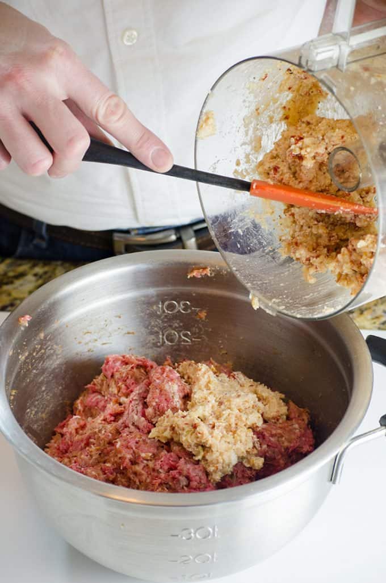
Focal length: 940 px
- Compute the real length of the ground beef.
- 16.8 centimeters
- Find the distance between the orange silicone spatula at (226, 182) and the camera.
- 55.3 centimeters
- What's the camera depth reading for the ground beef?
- 63.3 centimeters
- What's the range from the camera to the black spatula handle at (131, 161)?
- 55.6 centimeters
